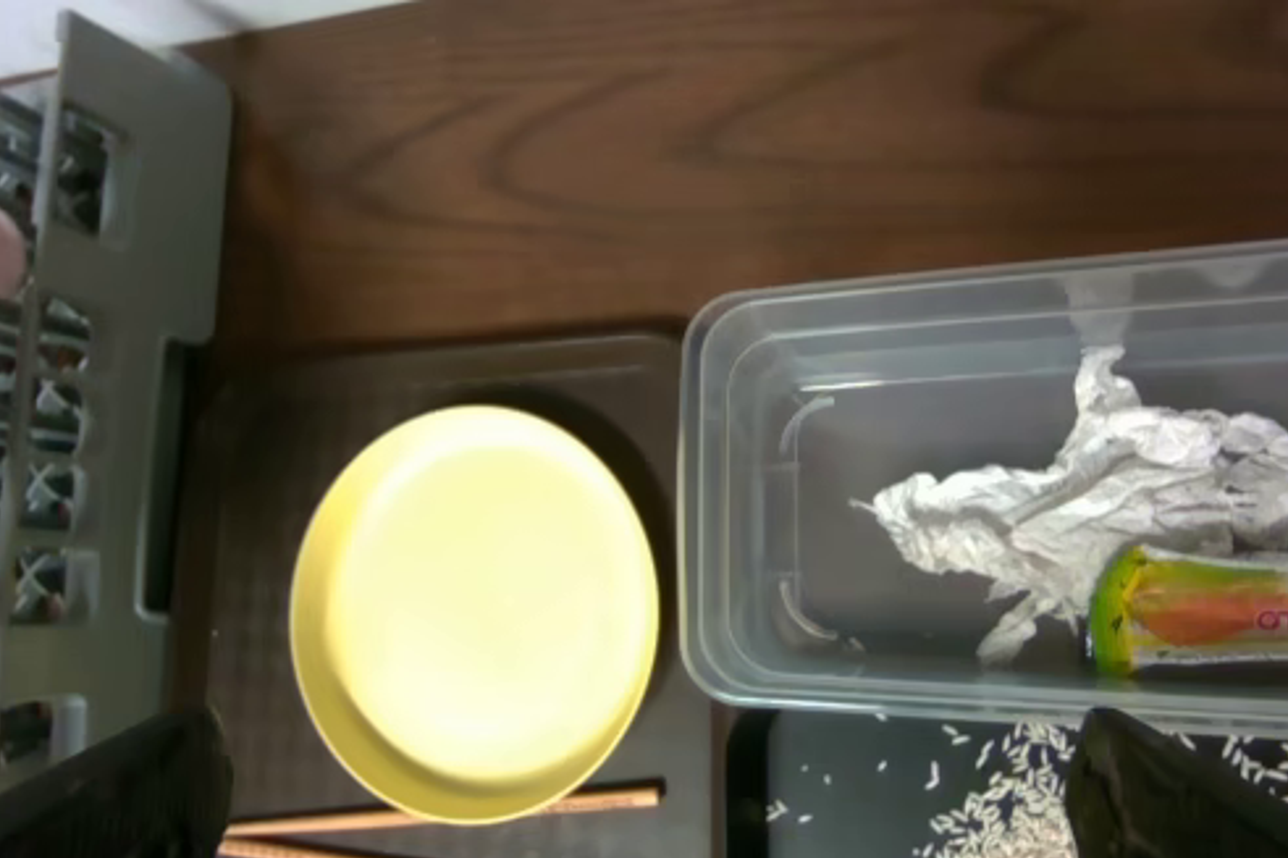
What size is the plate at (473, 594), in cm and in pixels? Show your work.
Actual size: about 18.6 cm
Edges: (474, 408), (474, 822)
Size in the image = 822 - 408 = 414 px
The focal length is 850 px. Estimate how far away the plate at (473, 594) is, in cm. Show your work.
Distance = focal length * actual size / size in the image = 850 * 18.6 / 414 = 38.2 cm
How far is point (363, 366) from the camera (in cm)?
44.1
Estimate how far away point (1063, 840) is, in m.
0.314
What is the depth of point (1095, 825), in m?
0.090
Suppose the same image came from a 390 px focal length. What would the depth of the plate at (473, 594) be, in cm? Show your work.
Distance = focal length * actual size / size in the image = 390 * 18.6 / 414 = 17.5 cm
